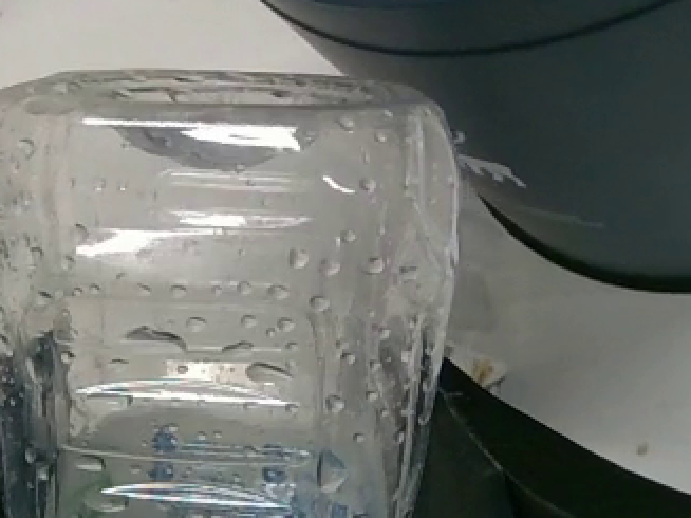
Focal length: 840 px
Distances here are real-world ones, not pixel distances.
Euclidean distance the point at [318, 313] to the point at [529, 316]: 33.4 cm.
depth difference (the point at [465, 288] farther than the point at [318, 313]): 34.0 cm.
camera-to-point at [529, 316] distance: 42.3 cm.
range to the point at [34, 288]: 10.3 cm.
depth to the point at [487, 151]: 27.2 cm.
